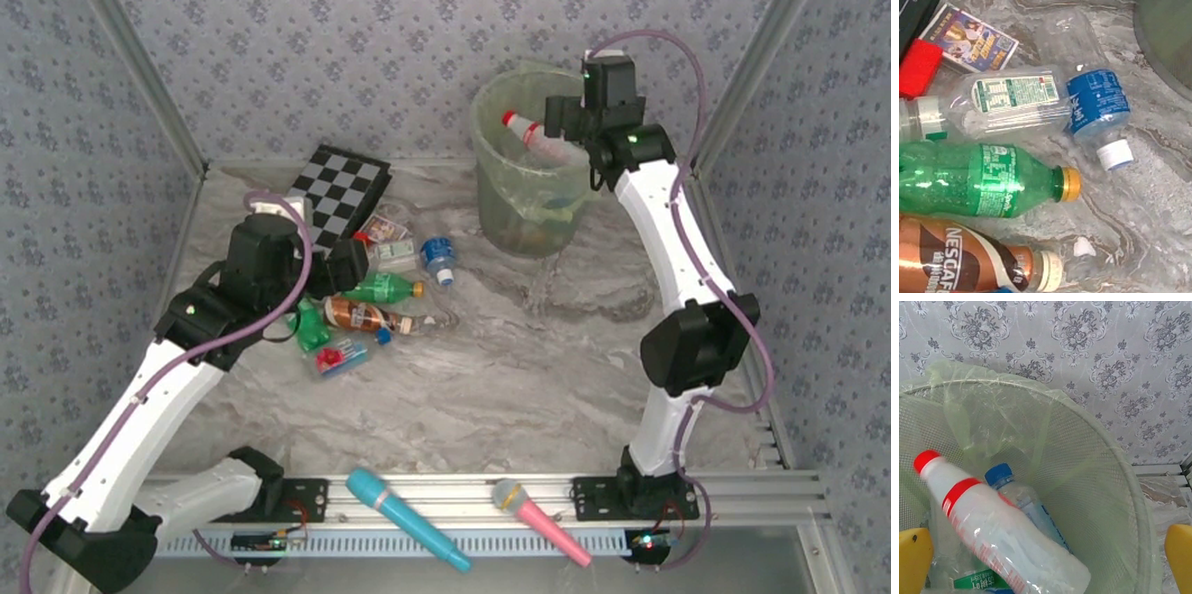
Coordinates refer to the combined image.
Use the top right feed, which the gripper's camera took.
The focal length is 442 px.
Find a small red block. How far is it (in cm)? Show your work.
Location: (915, 68)
Edge pixels: (900, 64), (932, 81)
Apparent span = √((932 − 900)² + (81 − 64)²) = 36 px
Physical span ≈ 3.3 cm
Distance from the camera = focal length × physical span / apparent span = 442 × 3.3 / 36 = 40.5 cm
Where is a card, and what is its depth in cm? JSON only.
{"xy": [974, 38], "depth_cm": 45.4}
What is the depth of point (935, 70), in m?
0.43
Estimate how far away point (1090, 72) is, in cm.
41.8
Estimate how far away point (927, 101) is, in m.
0.38
